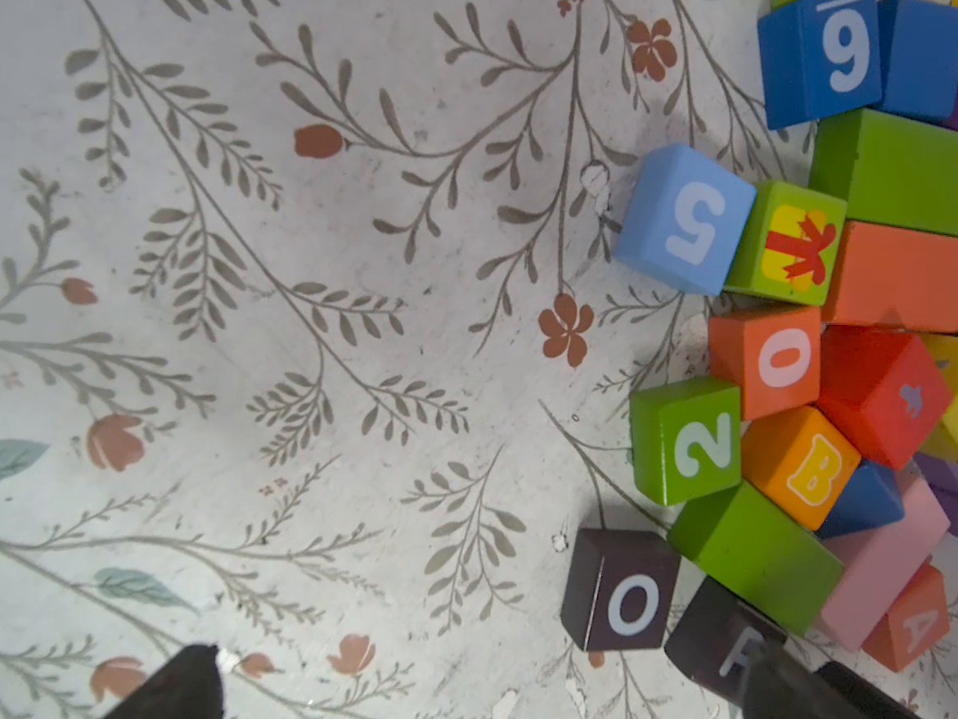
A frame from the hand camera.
Query: How far must you still advance to be level with the long pink block @ x=884, y=555?
Result: Roughly 82 mm ahead of the tips.
Query: side-to-side offset of the long pink block @ x=884, y=555 from fingertips
Result: 139 mm to the right or so.
